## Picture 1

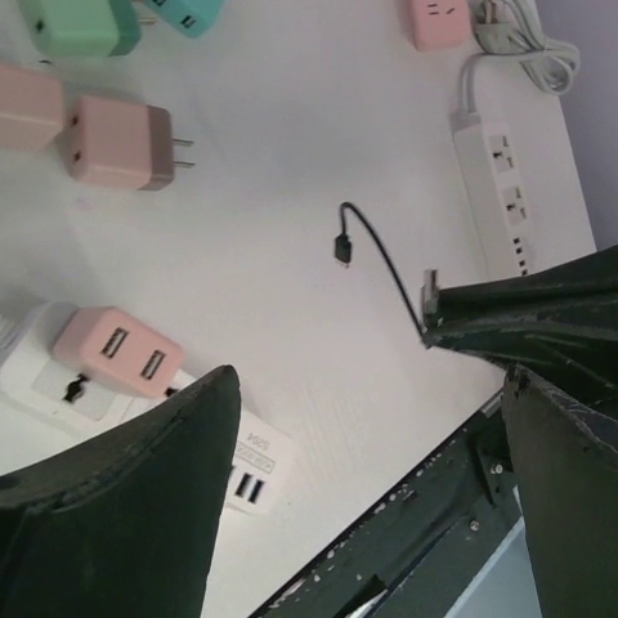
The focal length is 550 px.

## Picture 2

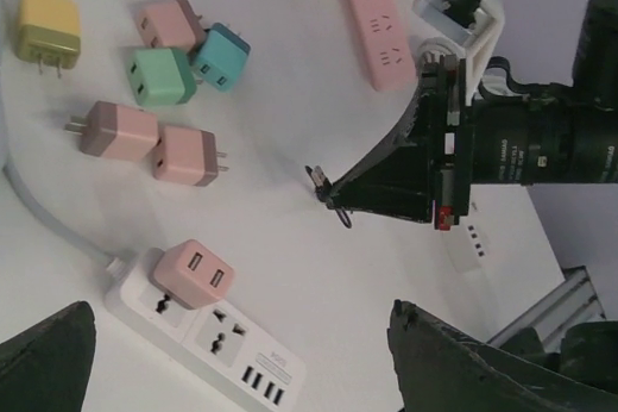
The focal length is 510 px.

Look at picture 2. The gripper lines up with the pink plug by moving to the left.
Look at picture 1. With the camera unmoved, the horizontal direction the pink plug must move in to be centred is left.
